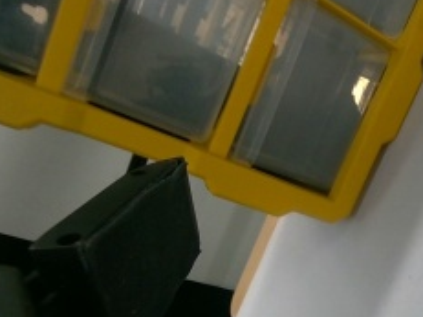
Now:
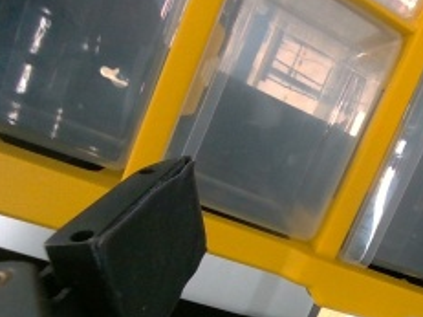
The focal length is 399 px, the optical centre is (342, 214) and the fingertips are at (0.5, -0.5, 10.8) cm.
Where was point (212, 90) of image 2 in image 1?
[109, 11]
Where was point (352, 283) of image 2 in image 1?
[242, 178]
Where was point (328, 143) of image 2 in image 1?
[212, 61]
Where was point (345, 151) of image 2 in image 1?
[227, 68]
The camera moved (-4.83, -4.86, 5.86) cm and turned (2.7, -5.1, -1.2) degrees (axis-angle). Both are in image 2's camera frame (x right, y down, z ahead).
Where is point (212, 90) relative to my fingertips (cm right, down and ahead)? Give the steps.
Same point in image 1: (109, 11)
Lens distortion: small
Corrected for the turn = (109, 11) rotated by (-2.7, 5.1, 1.2) degrees = (163, 38)
Shift in y = 38 - 90 = -52 px
Pixels from centre = 38 - 214 = -176 px
Depth = (focal length * move down - pixels from centre * move ahead) / shift = (399 * (-4.86) - (-176) * 5.86) / (-52) = (-1939.14 - (-1031.36)) / (-52) = -907.78 / (-52) = 17.5 cm
Right of the camera = (x - centre x) * depth / focal length = (212 - 342) * 17.5 / 399 = -5.7 cm
Down from the camera = (y - centre y) * depth / focal length = (90 - 214) * 17.5 / 399 = -5.4 cm
Offset = (right, down, depth) - fingertips = (-5.7, -5.4, 17.5) - (0.5, -0.5, 10.8) = (-6.2, -4.9, 6.7) cm
Would closing now pinch that exact spot? no
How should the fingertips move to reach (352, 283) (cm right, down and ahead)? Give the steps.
Same point in image 1: (242, 178)
Lens distortion: small
Corrected for the turn = (242, 178) rotated by (-2.7, 5.1, 1.2) degrees = (280, 196)
Shift in y = 196 - 283 = -87 px
Pixels from centre = 196 - 214 = -18 px
Depth = (focal length * move down - pixels from centre * move ahead) / shift = (399 * (-4.86) - (-18) * 5.86) / (-87) = (-1939.14 - (-105.48)) / (-87) = -1833.66 / (-87) = 21.1 cm
Right of the camera = (x - centre x) * depth / focal length = (352 - 342) * 21.1 / 399 = 0.5 cm
Down from the camera = (y - centre y) * depth / focal length = (283 - 214) * 21.1 / 399 = 3.6 cm
Offset = (right, down, depth) - fingertips = (0.5, 3.6, 21.1) - (0.5, -0.5, 10.8) = (0.0, 4.1, 10.3) cm
Would closing now pinch that exact spot? no
